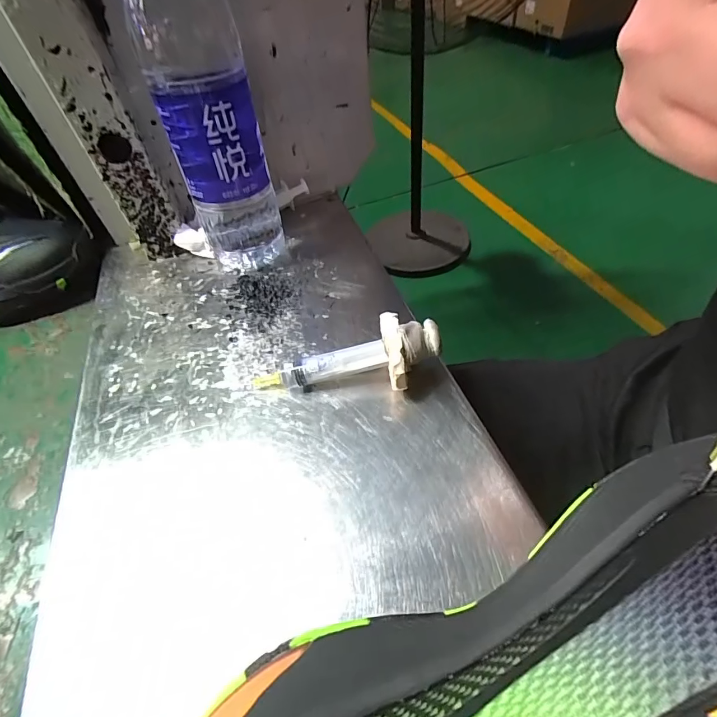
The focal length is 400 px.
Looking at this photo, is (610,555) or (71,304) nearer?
(610,555)

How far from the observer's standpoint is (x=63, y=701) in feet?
0.539

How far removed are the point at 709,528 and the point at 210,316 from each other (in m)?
0.300

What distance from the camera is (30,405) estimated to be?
1.004ft

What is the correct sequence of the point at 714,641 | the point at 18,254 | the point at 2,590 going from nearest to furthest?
1. the point at 714,641
2. the point at 2,590
3. the point at 18,254

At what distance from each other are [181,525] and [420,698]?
0.169m

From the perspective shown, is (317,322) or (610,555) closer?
(610,555)

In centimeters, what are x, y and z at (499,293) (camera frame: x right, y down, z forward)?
(52.0, -23.9, 146.8)

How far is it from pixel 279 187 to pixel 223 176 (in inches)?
4.53

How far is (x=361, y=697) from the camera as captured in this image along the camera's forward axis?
0.097 meters

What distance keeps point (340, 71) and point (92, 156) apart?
0.686 ft

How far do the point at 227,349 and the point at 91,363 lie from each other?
0.330ft

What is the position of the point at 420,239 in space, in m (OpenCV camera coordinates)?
(0.251, -0.478, 1.597)

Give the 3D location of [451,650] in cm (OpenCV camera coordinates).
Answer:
(2.4, 7.6, 10.4)

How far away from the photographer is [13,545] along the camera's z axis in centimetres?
23.8

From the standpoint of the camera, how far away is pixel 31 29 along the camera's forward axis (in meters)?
0.240

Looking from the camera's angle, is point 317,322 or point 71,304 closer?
point 317,322

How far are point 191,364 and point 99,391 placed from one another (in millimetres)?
63

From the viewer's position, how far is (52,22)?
0.240 m

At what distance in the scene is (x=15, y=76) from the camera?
0.282 metres

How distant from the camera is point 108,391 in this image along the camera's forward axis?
268 millimetres

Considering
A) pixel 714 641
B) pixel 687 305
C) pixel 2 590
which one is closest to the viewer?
pixel 714 641

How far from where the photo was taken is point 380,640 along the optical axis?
112 mm
